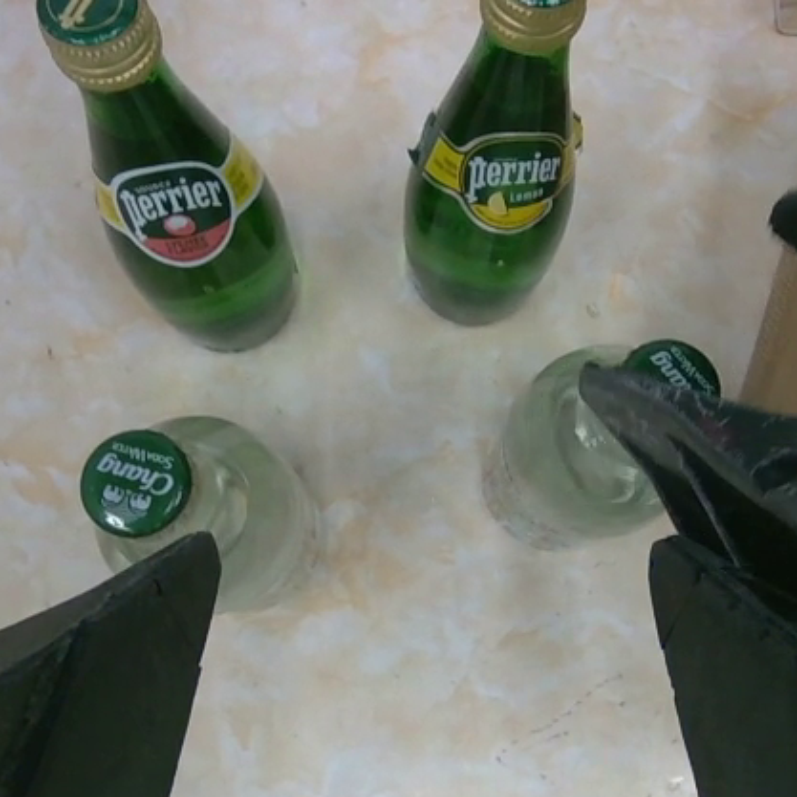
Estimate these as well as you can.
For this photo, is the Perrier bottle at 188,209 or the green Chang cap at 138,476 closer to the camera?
the green Chang cap
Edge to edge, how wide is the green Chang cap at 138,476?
1 in
